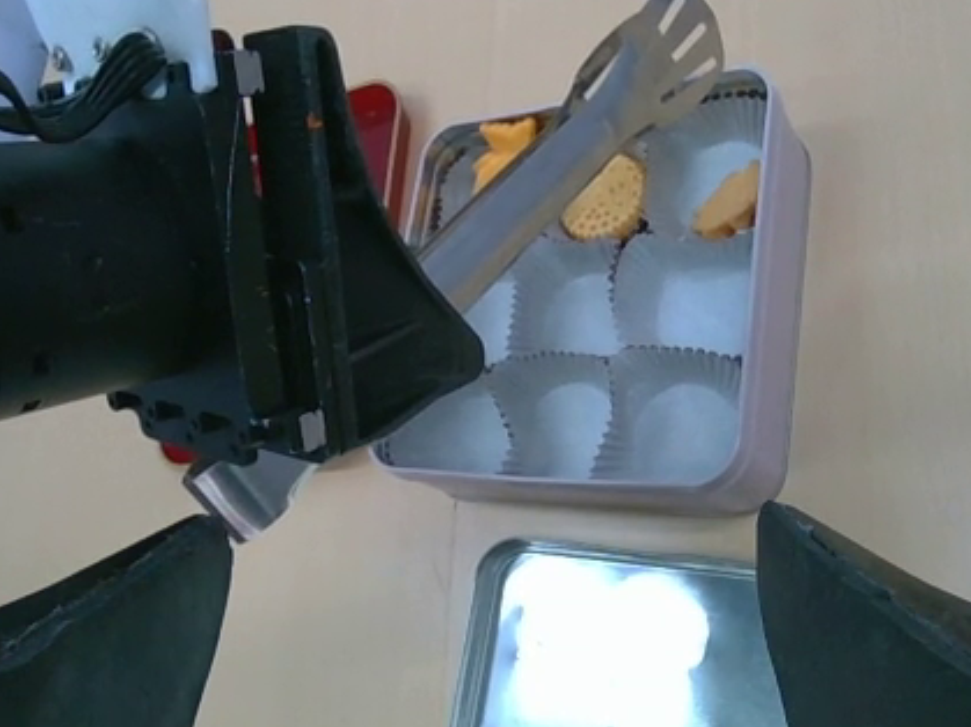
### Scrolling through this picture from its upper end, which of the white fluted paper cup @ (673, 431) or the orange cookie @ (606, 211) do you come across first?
the orange cookie

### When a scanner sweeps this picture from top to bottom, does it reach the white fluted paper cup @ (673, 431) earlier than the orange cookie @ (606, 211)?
no

